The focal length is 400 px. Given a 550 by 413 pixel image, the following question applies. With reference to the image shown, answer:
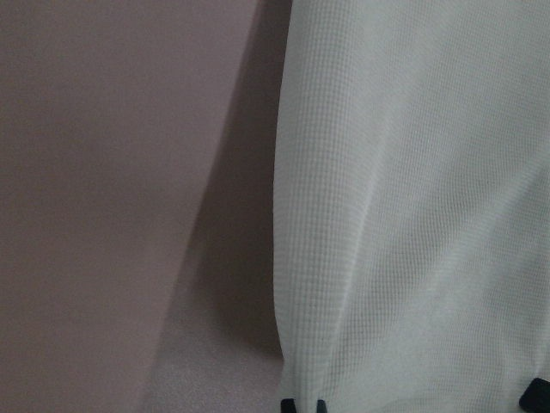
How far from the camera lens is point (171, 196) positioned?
19.0 centimetres

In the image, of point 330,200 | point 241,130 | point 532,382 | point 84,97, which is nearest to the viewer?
point 330,200

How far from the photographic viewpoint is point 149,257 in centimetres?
18.7

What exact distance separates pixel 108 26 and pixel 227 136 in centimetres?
7.1

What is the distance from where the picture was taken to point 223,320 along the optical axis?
197 mm

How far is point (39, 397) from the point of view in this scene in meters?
0.17

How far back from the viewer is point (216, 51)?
19.4 cm

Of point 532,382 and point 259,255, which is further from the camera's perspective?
point 532,382

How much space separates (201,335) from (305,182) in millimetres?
93

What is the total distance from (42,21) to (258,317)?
16.5 cm

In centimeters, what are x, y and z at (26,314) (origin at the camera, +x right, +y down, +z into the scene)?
(-10.7, 4.5, 17.1)

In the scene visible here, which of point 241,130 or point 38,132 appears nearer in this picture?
point 38,132

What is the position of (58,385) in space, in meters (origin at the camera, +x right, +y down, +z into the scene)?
(-0.095, 0.078, 0.175)

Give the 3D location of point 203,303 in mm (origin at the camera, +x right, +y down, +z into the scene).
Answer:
(-35, 46, 194)

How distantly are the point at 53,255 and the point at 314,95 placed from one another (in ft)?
0.43

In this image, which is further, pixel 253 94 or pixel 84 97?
pixel 253 94

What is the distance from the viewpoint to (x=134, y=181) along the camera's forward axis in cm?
18.4

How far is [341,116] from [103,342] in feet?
0.48

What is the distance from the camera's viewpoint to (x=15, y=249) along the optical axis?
6.66 inches

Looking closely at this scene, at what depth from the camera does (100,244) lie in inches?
7.12

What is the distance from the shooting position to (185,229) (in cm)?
19.2

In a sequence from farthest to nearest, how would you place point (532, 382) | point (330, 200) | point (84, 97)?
point (532, 382) → point (84, 97) → point (330, 200)

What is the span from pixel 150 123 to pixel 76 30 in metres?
0.05
